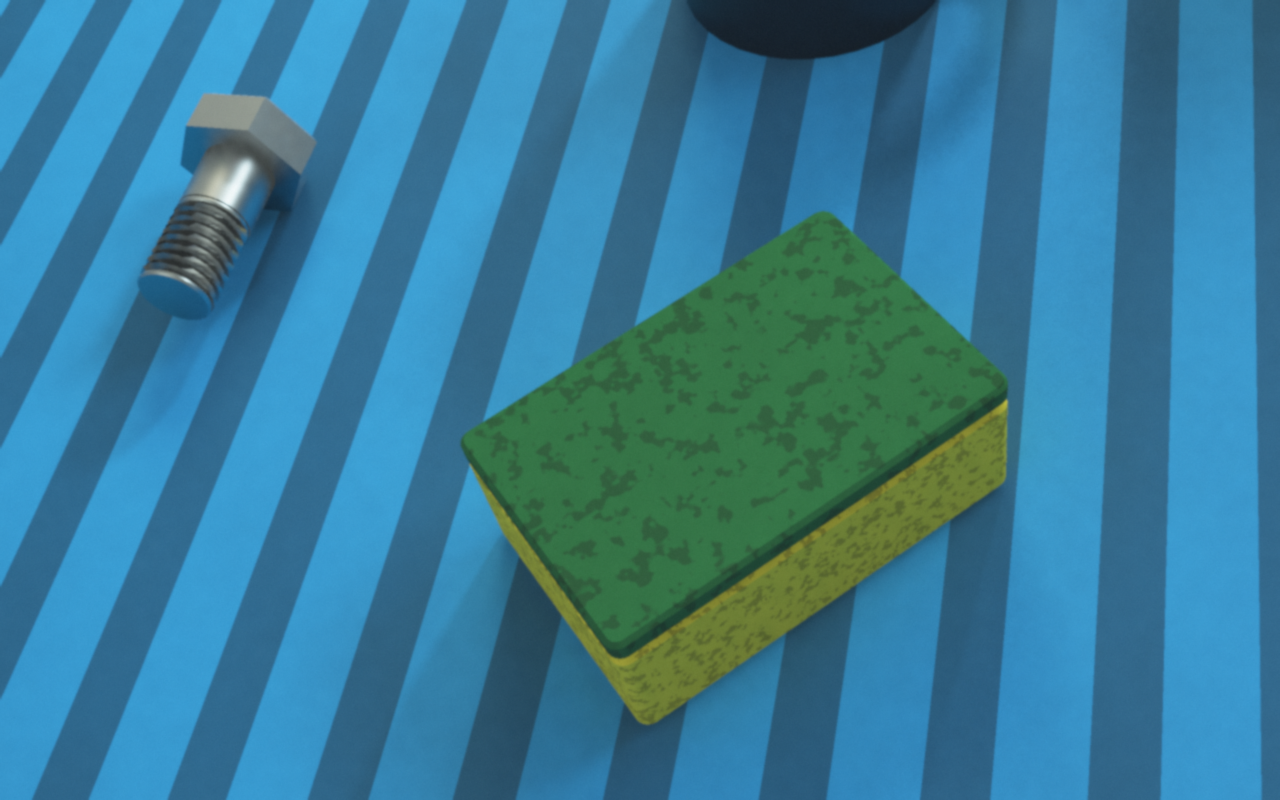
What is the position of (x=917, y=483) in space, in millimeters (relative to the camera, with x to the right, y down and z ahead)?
(55, 17, 316)

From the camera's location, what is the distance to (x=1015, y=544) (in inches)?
13.07

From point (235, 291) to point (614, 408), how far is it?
0.138 metres

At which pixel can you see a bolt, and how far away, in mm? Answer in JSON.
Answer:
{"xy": [224, 197], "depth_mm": 400}

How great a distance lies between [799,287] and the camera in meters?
0.333

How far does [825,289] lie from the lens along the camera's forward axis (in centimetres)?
33.1

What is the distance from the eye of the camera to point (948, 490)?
32.6 centimetres

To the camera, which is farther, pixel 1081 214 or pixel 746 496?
pixel 1081 214

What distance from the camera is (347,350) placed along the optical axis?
1.295 feet

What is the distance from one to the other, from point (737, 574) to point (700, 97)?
0.553ft

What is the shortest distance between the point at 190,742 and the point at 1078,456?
0.200 meters

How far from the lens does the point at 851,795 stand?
1.008ft

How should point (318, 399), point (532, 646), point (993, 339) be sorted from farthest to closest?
point (318, 399) → point (993, 339) → point (532, 646)

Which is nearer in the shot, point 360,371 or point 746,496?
point 746,496

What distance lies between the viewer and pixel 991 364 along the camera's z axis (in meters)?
0.314

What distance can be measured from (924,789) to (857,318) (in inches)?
3.72

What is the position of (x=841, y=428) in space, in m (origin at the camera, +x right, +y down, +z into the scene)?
(0.040, 0.006, 0.311)

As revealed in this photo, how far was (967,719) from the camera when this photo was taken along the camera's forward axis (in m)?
0.312
